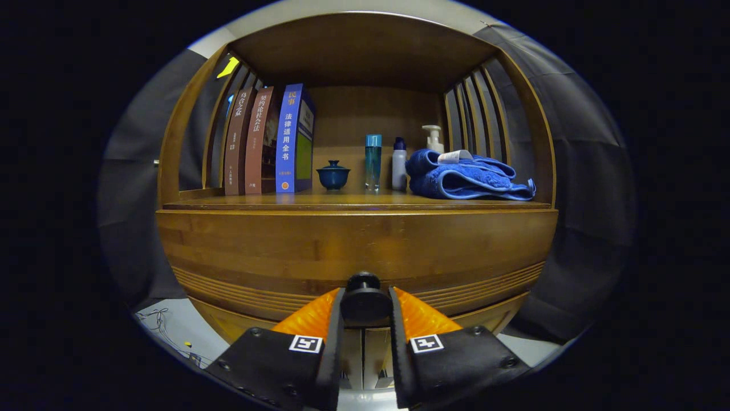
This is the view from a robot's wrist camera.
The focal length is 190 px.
Question: Say the depth of the white bottle at 400,164. Answer in centimeters. Format: JSON
Answer: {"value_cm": 40.5}

Question: What depth does the camera see the small blue lidded cup at 333,175 at, in centimeters? Format: JSON
Answer: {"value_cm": 37.1}

Question: How far off is the point at 363,187 from whoever took this picture, in centimeters? Format: JSON
Answer: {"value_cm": 48.5}

